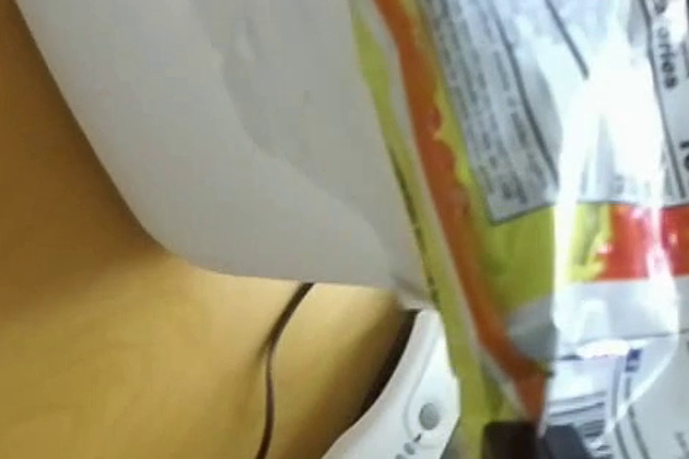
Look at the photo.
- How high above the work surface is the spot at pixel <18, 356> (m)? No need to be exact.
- approx. 0.00 meters
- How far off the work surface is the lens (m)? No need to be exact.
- approx. 0.53 meters
